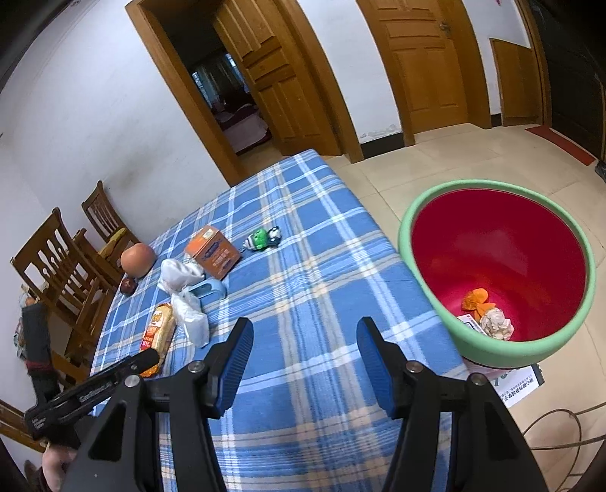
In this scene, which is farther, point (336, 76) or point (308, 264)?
point (336, 76)

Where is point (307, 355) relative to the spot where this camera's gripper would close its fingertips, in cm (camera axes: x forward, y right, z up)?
(4.0, 0.1, -3.5)

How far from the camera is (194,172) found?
1.470 metres

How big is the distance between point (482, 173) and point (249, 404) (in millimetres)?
1533

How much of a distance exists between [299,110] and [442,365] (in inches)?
79.34

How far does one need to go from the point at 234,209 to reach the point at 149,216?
1.727m

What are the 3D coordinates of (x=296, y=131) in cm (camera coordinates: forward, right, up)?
(186.0, -6.6, 118.6)

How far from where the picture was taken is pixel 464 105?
4.458ft

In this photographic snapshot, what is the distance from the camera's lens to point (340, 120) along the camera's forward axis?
1333 millimetres

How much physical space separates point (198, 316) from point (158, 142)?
5.455ft

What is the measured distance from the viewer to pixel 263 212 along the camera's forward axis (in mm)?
344

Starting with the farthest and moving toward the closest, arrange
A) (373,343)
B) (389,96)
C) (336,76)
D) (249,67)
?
(249,67) → (389,96) → (336,76) → (373,343)

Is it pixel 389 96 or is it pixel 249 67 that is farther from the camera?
pixel 249 67

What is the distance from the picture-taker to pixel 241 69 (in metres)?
1.544

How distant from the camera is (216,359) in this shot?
0.083m

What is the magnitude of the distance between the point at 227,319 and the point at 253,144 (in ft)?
11.153

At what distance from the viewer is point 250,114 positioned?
289.9cm

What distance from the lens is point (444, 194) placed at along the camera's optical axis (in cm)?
25.5

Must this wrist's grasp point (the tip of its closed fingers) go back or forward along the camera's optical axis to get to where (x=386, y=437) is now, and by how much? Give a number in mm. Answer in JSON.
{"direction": "back", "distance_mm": 22}

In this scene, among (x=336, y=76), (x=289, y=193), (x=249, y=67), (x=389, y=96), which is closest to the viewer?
(x=289, y=193)

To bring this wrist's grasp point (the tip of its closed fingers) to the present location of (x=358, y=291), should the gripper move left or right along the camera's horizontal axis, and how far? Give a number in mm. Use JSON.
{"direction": "right", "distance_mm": 44}

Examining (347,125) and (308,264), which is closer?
(308,264)

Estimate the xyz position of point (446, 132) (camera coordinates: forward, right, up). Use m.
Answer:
(1.446, 1.192, 1.093)

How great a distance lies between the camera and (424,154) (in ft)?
4.360

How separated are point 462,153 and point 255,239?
64.38 inches

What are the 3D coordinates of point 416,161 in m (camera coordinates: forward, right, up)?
(1.305, 0.746, 0.673)

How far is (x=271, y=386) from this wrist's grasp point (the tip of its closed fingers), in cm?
7.3
